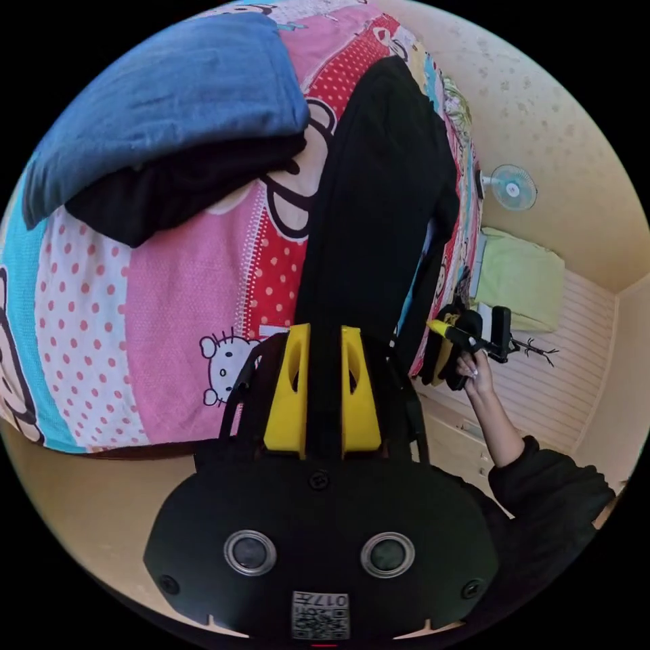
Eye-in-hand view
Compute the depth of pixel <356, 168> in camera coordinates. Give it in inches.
About 9.0 inches.
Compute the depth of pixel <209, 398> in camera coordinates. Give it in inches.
About 7.8 inches.
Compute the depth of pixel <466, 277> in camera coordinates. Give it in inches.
About 37.7 inches.
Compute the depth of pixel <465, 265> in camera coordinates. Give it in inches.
About 38.5 inches.
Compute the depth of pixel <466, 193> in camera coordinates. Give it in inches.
About 29.6 inches.
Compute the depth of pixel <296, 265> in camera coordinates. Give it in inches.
About 9.2 inches.
